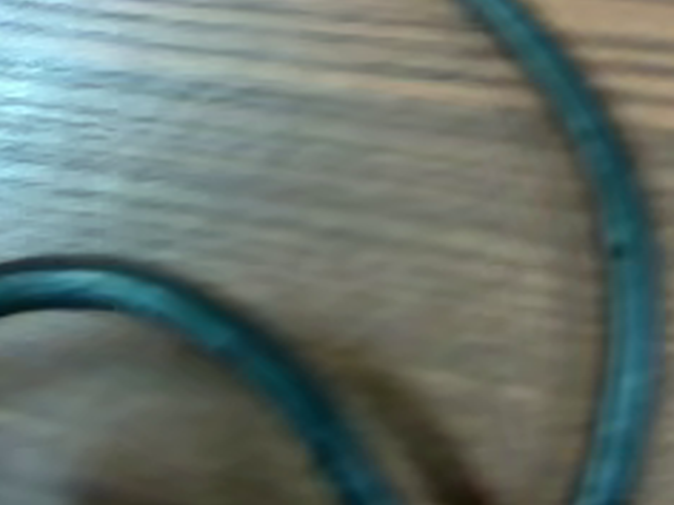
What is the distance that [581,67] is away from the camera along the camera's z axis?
0.353 feet

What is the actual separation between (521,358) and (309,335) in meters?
0.024

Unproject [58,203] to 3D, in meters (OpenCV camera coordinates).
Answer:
(-0.035, -0.006, 0.115)

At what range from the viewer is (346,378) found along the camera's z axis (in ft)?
0.353

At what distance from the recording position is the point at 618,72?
10.7 centimetres

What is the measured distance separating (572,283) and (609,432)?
0.017m

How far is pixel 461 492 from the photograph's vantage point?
4.12 inches

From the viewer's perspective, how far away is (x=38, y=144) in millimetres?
116

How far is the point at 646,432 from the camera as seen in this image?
103 mm

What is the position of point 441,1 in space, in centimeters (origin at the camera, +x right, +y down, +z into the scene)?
(1.2, -3.0, 11.0)

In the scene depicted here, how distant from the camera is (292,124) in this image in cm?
11.2

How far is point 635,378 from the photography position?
0.103 metres

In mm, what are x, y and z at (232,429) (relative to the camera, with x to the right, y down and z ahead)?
(-12, 21, 109)

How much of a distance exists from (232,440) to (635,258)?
50 millimetres

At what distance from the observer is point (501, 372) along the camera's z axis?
105 millimetres

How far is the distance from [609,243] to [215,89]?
5.0 cm

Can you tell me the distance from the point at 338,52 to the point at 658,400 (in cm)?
5.4
